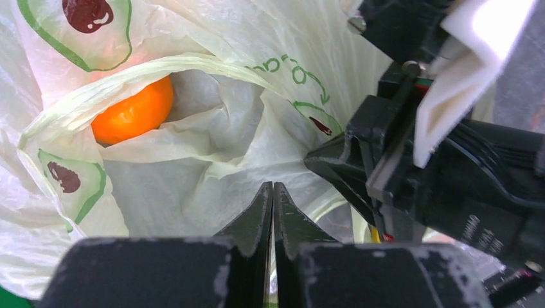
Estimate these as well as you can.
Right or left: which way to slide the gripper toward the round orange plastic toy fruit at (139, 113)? Left
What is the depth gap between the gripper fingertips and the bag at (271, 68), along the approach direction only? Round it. 7 centimetres
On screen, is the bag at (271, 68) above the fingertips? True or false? True
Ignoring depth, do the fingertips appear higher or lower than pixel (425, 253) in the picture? Higher
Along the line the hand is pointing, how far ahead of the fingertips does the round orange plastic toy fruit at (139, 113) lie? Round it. 6 centimetres
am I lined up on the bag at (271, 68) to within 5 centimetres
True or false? True
